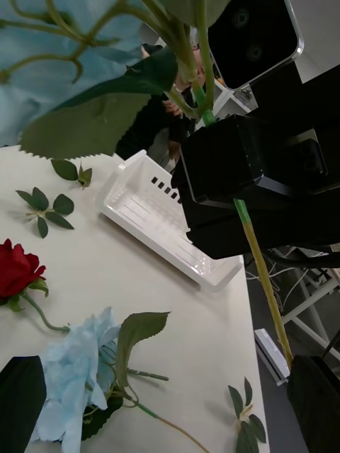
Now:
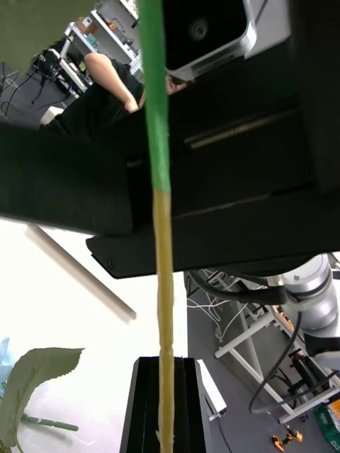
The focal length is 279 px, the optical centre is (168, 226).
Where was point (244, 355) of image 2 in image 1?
[308, 322]
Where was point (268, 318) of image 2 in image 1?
[331, 285]
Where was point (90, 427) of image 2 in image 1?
[177, 378]
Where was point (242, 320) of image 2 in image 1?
[303, 288]
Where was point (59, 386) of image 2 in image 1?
[147, 347]
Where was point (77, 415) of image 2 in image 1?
[165, 369]
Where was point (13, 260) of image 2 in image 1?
[93, 248]
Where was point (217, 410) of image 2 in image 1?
[285, 375]
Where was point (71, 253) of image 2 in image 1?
[138, 237]
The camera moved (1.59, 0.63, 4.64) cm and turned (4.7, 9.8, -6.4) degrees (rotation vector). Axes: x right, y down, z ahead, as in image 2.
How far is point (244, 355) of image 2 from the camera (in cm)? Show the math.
Match in image 1: (308, 322)
Lens distortion: small
Without the rotation = (308, 322) rotated by (-4.7, -9.8, 6.4) degrees = (244, 353)
Disparity in y = 353 - 355 = -2 px, too small to triangulate
Depth by eye ~ 303.7 cm
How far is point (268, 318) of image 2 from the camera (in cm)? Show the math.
Match in image 1: (331, 285)
Lens distortion: small
Without the rotation = (331, 285) rotated by (-4.7, -9.8, 6.4) degrees = (267, 318)
Disparity in x = 267 - 268 = -1 px, too small to triangulate
Depth by eye ~ 258.1 cm
